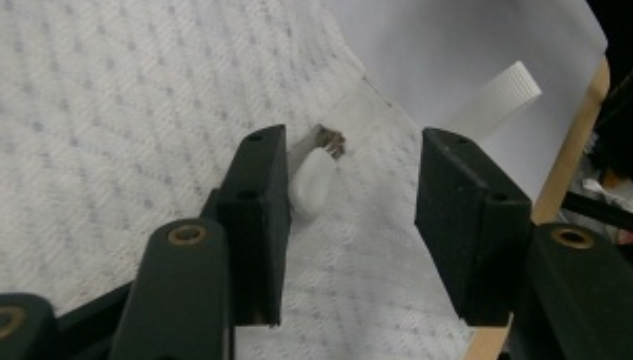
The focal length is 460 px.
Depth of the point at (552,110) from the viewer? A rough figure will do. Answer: That's 21 centimeters.
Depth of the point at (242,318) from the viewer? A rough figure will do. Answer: That's 8 centimeters.
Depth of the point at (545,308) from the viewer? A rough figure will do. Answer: That's 6 centimeters.
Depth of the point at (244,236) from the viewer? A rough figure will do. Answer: That's 8 centimeters.
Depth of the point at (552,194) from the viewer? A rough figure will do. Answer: That's 21 centimeters.
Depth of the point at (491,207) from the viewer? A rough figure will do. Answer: That's 7 centimeters.
